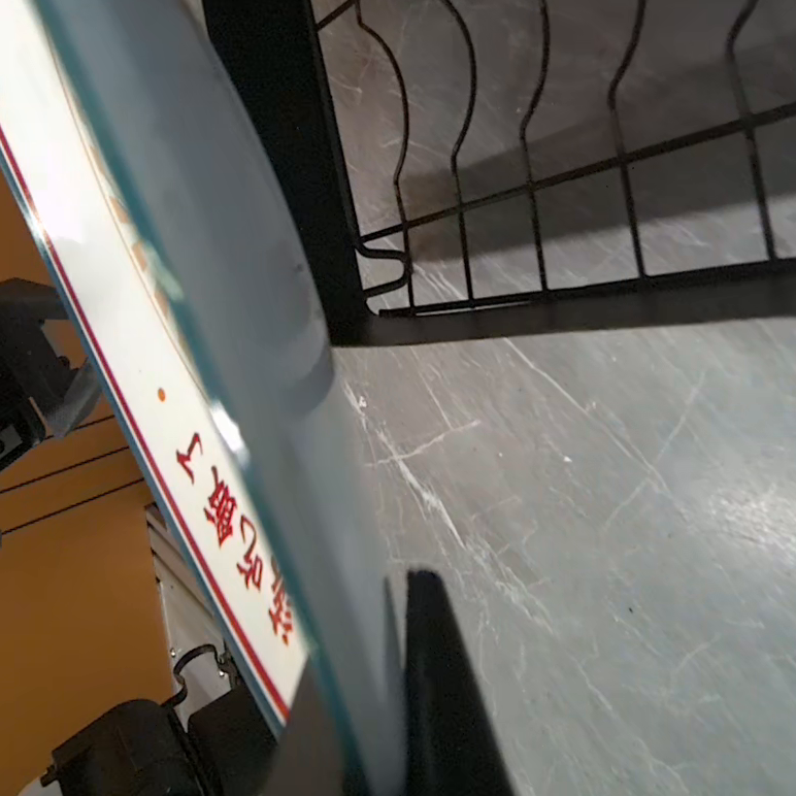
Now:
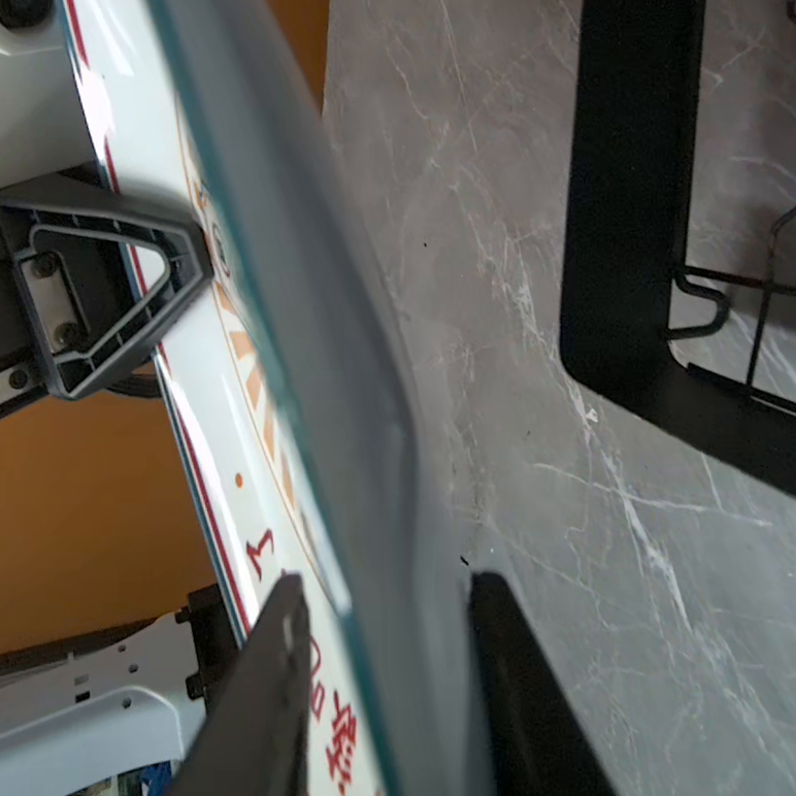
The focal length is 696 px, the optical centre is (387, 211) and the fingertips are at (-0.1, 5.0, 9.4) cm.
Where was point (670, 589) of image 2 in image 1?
[444, 520]
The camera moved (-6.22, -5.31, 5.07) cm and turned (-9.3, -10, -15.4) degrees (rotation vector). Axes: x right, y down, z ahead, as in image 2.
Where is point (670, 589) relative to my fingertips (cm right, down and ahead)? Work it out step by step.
In image 1: (444, 520)
Lens distortion: small
Without the rotation = (444, 520) rotated by (9.3, 10, 15.4) degrees = (494, 418)
Parallax in x = 494 − 670 = -176 px
Pixels from centre = 494 − 387 = 107 px
Depth = (focal length × move right − pixels from centre × move ahead) ÷ parallax = (696 × (-6.22) − 107 × 5.07) ÷ (-176) = (-4329.12 − 542.49) ÷ (-176) = -4871.61 ÷ (-176) = 27.7 cm
Right of the camera ≈ 11.3 cm
Down from the camera ≈ 14.1 cm
Offset = (right, down, depth) − fingertips = (11.3, 14.1, 27.7) − (-0.1, 5.0, 9.4) = (11.4, 9.1, 18.3) cm
Between the fingers? no
